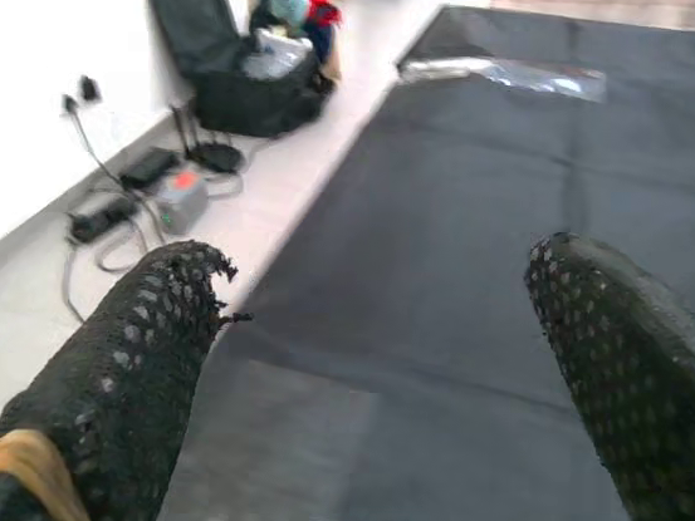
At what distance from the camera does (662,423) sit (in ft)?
0.212

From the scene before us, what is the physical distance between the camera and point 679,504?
2.52 inches

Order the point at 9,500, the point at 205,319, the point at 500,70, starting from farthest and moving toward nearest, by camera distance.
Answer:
the point at 500,70 > the point at 205,319 > the point at 9,500

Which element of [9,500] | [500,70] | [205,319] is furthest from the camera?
[500,70]

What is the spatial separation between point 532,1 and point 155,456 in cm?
103.7

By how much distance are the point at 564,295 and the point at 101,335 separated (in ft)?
0.233

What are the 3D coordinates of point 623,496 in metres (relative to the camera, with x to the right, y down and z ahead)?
(0.039, 0.033, 0.073)

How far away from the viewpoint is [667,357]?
0.064 meters

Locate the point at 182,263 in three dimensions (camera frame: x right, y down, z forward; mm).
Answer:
(-28, 0, 86)

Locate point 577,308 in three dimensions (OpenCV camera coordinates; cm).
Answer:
(3.6, 0.8, 8.2)

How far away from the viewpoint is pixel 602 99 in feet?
1.247

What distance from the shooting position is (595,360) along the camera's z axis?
0.254 ft

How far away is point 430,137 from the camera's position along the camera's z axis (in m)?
0.323

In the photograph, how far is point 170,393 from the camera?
0.073 metres

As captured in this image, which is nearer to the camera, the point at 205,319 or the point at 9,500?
the point at 9,500

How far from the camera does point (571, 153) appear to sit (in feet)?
1.037

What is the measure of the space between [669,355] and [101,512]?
2.78 inches

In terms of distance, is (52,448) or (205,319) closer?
(52,448)

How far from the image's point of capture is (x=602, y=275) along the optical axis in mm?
78

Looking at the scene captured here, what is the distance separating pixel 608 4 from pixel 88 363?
41.43 inches
